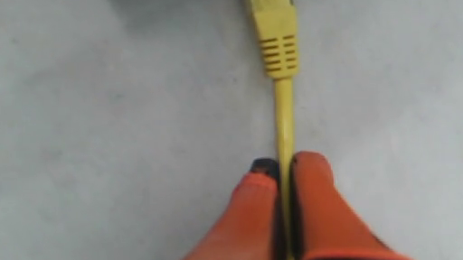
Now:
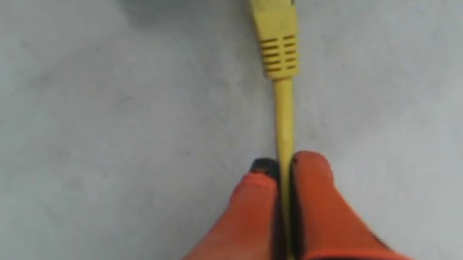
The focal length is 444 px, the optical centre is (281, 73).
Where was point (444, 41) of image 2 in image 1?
[445, 40]
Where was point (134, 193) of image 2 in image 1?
[131, 194]
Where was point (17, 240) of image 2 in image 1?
[13, 243]
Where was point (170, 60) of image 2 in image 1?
[167, 60]
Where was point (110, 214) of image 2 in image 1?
[108, 216]
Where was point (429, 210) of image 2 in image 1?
[430, 210]
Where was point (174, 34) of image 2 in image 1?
[171, 34]
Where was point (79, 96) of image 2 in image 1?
[75, 96]
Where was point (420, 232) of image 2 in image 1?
[420, 231]
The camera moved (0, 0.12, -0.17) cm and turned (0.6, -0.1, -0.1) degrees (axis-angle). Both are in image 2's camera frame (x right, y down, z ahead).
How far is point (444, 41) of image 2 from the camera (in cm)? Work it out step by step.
In image 1: (445, 40)
Lens distortion: small
With the camera's turn undone = (445, 40) rotated by (-0.6, 0.1, 0.1) degrees = (446, 45)
Parallax in y = 45 - 41 = 4 px, too small to triangulate
Estimated depth ≈ 16.4 cm
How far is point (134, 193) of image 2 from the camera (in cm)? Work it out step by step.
In image 1: (131, 194)
Lens distortion: small
With the camera's turn undone = (131, 194) rotated by (-0.6, 0.1, 0.1) degrees = (131, 199)
Parallax in y = 199 - 193 = 6 px, too small to triangulate
Estimated depth ≈ 13.1 cm
